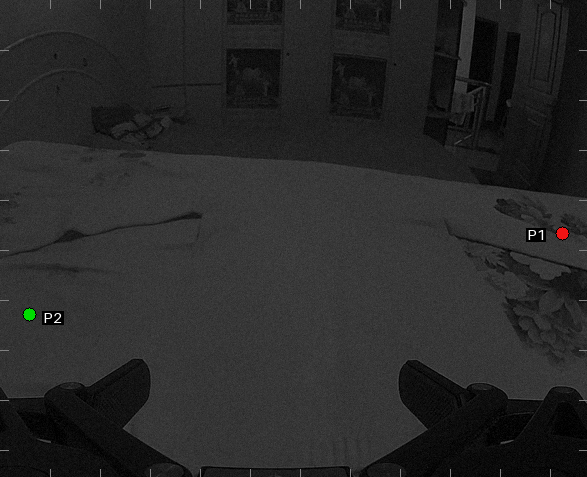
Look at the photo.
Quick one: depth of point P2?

About 33.9 centimeters

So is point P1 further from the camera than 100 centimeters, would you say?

Nope

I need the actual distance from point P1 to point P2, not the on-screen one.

About 85.8 centimeters

